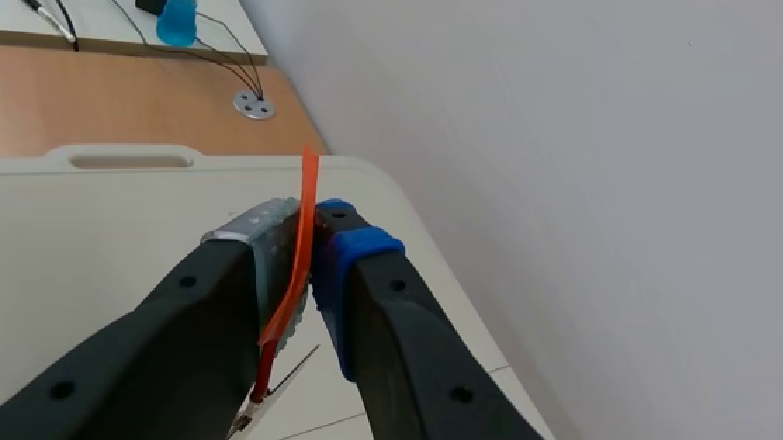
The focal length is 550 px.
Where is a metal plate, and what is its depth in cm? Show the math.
Pixel: (256, 107)
Edges: (233, 97), (273, 115)
Apparent size = sqrt((273 - 233)^2 + (115 - 97)^2) = 44 px
Physical size: about 7.4 cm
Distance = focal length * physical size / apparent size = 550 * 7.4 / 44 = 92.5 cm
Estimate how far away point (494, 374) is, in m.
0.488
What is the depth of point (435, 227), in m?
0.768
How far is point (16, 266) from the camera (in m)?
0.379
